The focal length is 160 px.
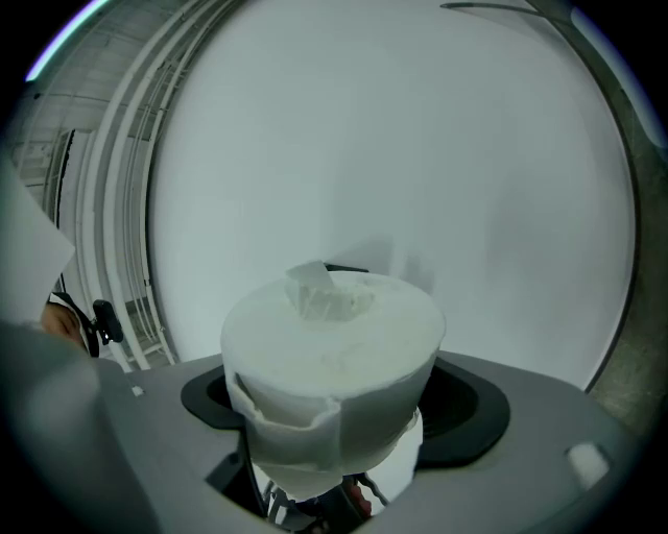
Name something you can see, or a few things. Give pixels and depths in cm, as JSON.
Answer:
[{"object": "new roll", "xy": [329, 356], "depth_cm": 5.3}]

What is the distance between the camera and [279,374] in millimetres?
46

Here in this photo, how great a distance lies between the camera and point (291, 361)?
0.167ft

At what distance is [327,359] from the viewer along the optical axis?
2.04 inches

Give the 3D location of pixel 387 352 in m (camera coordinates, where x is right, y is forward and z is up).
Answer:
(0.020, 0.054, -0.032)

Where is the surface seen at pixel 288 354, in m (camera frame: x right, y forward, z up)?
(-0.017, 0.054, -0.033)

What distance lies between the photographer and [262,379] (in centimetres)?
4.6

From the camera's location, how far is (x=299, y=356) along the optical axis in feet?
0.173

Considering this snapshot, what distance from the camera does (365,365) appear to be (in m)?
0.050

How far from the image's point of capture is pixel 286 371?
47 mm

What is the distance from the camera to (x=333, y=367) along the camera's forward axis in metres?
0.049
